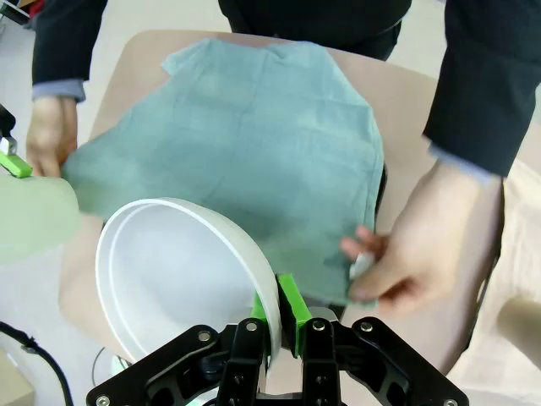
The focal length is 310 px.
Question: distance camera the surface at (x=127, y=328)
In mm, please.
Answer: 170

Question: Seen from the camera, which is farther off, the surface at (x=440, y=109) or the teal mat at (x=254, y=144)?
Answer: teal mat at (x=254, y=144)

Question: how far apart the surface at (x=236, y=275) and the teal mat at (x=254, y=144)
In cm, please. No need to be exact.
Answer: 29

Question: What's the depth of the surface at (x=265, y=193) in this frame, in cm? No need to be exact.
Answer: 41

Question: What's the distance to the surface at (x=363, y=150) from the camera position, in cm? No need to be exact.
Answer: 39

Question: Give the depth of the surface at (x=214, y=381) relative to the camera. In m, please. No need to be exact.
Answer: 0.10

